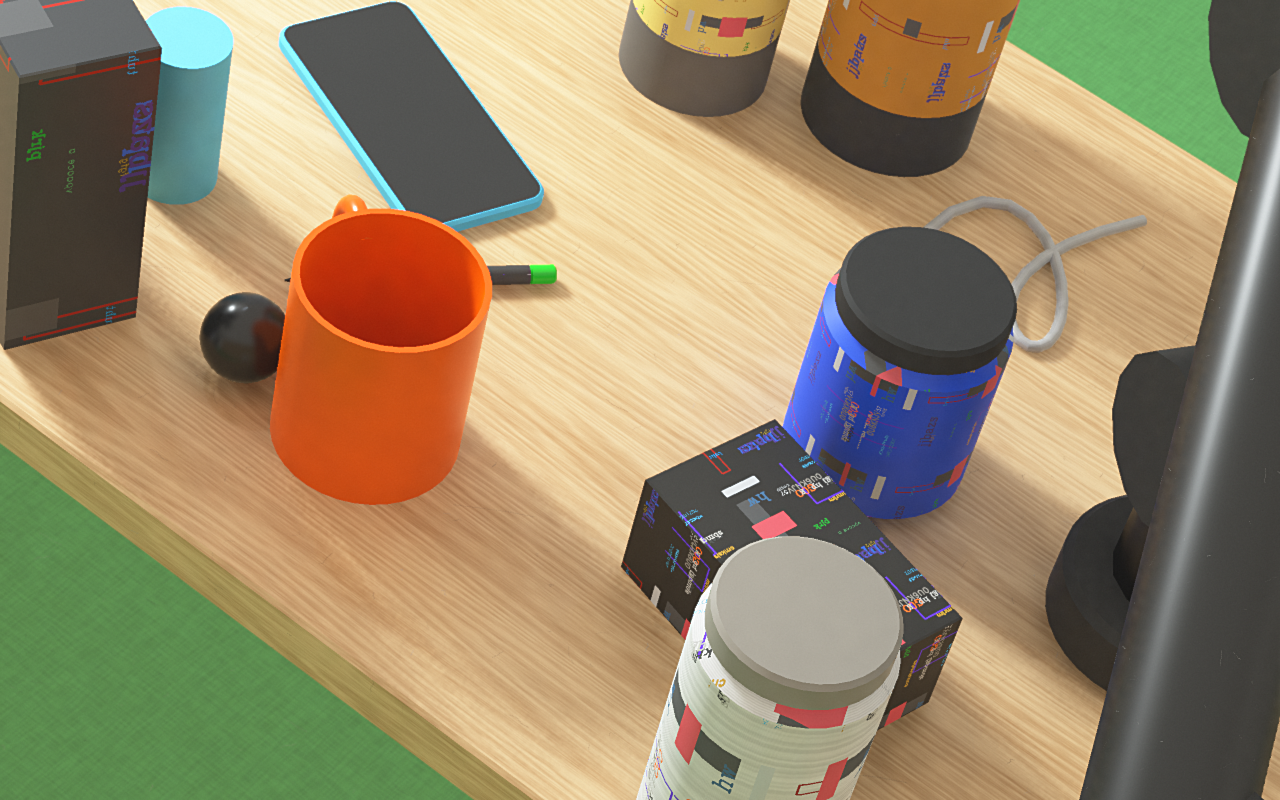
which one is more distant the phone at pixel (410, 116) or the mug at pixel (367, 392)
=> the phone
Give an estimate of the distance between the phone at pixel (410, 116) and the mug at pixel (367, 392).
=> 0.25 meters
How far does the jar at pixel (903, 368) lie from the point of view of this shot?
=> 1.36 meters
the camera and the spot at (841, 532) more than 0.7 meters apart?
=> yes
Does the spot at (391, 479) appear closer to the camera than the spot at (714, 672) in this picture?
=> no
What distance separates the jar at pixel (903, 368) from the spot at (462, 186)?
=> 0.26 meters
